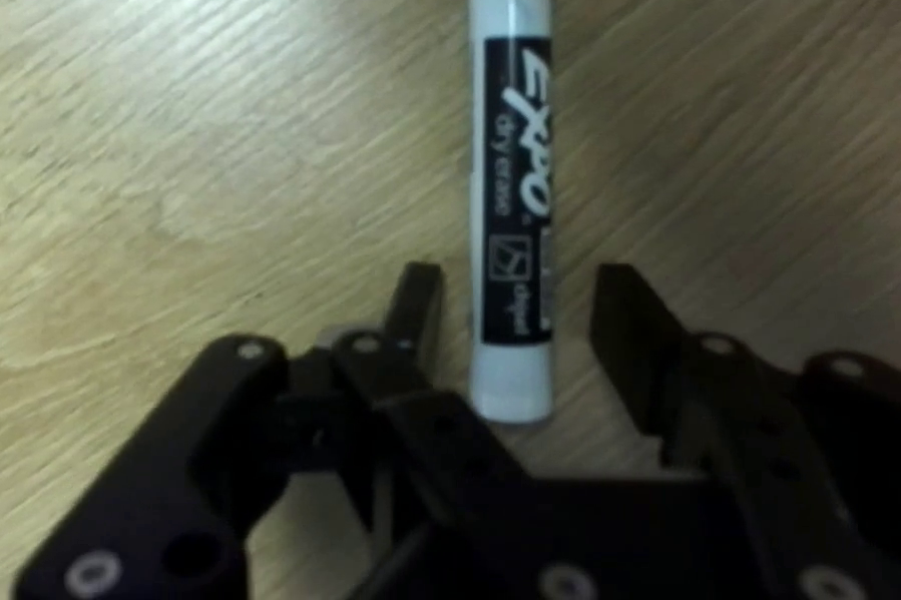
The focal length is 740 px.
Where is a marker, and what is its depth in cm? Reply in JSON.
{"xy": [511, 189], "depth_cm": 14.8}
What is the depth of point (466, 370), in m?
0.171
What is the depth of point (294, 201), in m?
0.164
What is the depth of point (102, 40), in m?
0.156
